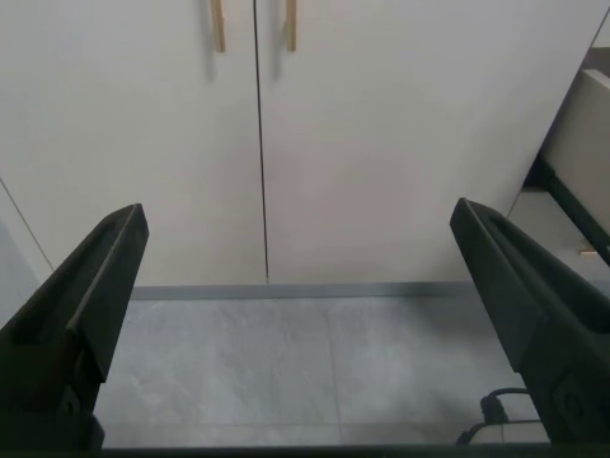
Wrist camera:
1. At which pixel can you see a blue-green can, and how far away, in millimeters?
not visible
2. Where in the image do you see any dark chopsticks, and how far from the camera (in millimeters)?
no dark chopsticks in view
3. At which pixel can you see any cabinet doors, and how far away, in millimeters?
(261,127), 568 millimetres
